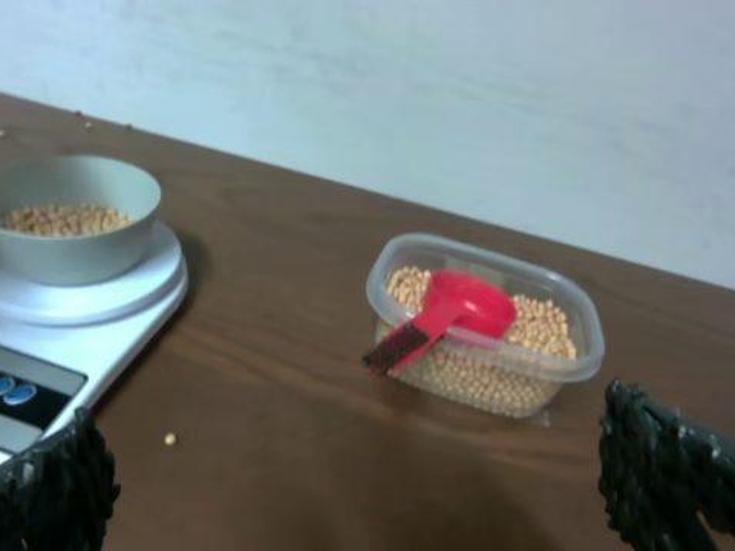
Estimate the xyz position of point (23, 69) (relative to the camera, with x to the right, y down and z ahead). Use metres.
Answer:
(-0.456, -0.273, 0.626)

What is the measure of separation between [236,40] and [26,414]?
0.46m

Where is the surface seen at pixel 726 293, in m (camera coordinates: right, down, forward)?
(0.413, 0.020, 0.593)

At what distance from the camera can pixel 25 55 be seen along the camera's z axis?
2.019 feet

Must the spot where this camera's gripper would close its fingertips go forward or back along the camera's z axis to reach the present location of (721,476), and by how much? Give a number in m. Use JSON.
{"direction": "back", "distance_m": 0.028}

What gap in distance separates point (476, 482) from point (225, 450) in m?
0.15

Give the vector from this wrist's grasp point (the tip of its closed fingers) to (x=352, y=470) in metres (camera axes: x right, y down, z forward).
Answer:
(-0.003, 0.083, 0.203)

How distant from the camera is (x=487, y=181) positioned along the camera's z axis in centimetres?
58.9

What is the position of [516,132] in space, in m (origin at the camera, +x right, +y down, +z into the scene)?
(0.163, -0.157, 0.553)

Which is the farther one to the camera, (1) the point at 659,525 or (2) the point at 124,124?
(2) the point at 124,124

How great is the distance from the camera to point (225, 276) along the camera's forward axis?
1.390 ft

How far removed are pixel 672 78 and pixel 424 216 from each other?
27.9 centimetres

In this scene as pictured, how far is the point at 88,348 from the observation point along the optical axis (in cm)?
30.0

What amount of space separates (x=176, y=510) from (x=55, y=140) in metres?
0.51

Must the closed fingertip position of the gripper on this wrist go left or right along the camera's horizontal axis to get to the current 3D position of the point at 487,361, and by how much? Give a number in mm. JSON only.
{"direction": "right", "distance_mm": 79}

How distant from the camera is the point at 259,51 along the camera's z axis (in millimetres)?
558

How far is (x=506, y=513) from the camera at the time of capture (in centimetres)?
29.7

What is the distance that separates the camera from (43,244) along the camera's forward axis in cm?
28.1

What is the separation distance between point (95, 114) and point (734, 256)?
31.67 inches

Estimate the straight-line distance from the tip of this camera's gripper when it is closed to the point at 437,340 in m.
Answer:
0.21

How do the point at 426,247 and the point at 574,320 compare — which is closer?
the point at 574,320

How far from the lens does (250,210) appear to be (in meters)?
0.52

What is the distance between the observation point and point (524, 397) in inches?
13.32

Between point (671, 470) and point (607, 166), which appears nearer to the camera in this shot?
point (671, 470)

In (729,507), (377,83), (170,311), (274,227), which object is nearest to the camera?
(729,507)

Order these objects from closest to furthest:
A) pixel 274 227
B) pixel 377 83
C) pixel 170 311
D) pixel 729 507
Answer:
pixel 729 507 → pixel 170 311 → pixel 274 227 → pixel 377 83

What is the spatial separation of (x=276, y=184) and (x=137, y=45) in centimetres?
24.1
